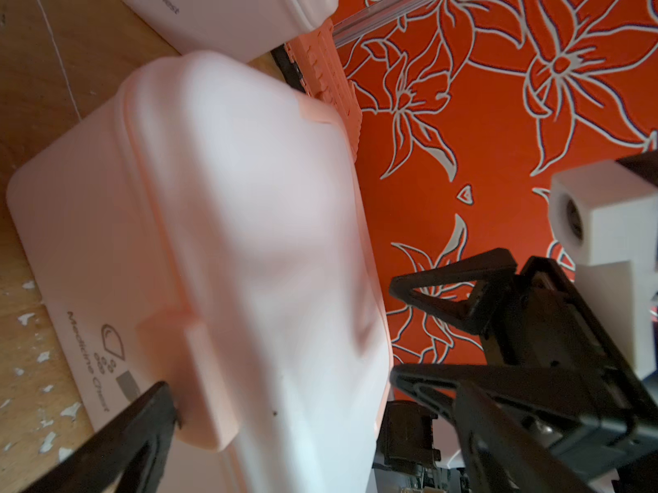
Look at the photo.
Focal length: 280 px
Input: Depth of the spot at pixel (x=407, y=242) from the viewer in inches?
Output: Approximately 28.0 inches.
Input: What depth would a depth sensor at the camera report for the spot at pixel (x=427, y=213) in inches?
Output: It's roughly 26.9 inches from the lens.
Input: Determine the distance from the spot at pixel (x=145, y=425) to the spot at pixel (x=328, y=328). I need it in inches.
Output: Approximately 3.1 inches.
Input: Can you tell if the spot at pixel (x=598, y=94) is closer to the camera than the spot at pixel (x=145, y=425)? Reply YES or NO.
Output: NO
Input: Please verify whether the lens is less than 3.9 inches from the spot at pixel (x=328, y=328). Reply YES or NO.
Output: NO
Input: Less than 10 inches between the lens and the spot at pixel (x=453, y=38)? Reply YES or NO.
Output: NO
